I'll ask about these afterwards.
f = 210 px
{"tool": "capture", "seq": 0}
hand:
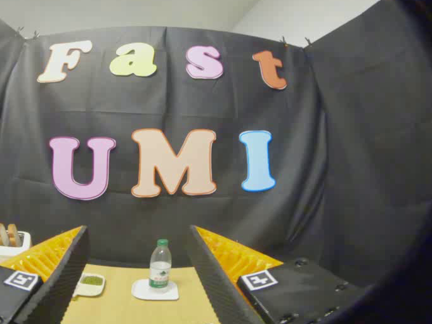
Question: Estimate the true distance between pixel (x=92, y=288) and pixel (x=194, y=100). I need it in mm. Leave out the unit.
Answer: 912

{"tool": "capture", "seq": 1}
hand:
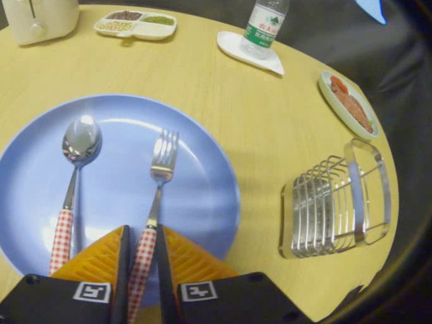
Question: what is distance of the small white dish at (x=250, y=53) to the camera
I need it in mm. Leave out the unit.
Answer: 364

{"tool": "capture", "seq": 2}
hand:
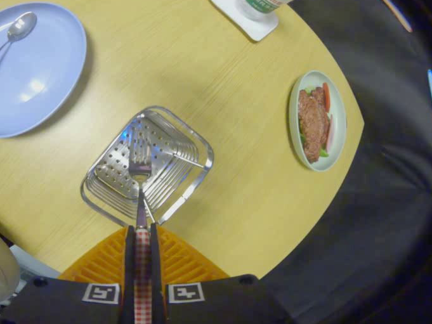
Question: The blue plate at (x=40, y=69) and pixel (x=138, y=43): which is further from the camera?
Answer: pixel (x=138, y=43)

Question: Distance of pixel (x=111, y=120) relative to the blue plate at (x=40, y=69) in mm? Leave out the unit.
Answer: 128

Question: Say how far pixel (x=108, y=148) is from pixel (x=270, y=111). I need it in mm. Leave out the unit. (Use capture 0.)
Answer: 757

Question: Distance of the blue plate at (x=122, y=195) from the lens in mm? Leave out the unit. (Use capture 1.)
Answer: 164

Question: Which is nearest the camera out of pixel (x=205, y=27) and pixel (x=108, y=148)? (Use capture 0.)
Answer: pixel (x=108, y=148)

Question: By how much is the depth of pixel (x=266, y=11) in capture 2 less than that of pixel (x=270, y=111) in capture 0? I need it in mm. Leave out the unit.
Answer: 692

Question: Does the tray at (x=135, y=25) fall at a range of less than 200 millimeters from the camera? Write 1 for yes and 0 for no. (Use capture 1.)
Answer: 0

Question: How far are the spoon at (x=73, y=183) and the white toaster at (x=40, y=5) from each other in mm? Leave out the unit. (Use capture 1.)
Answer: 357

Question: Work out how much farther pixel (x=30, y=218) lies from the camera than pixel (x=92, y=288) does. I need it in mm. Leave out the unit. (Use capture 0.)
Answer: 172

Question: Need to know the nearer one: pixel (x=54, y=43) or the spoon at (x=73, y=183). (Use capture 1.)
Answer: spoon at (x=73, y=183)

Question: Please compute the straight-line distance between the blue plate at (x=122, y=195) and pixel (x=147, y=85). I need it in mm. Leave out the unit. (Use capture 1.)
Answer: 168

